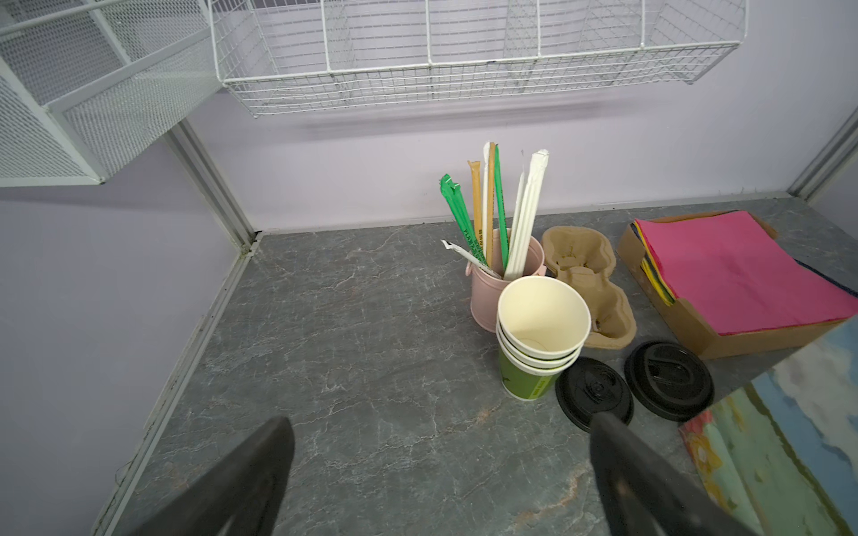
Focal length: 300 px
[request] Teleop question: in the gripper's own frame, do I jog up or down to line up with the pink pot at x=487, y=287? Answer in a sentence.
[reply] You'd move down.
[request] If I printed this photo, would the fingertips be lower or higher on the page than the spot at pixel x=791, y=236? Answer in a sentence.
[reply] The fingertips are lower in the photo.
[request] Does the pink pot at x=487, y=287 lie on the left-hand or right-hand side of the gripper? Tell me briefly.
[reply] My answer: right.
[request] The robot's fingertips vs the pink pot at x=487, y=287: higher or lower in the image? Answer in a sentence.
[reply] In the image, the robot's fingertips appear lower than the pink pot at x=487, y=287.
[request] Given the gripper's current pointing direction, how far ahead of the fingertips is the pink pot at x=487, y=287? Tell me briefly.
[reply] 10.8 inches or so.
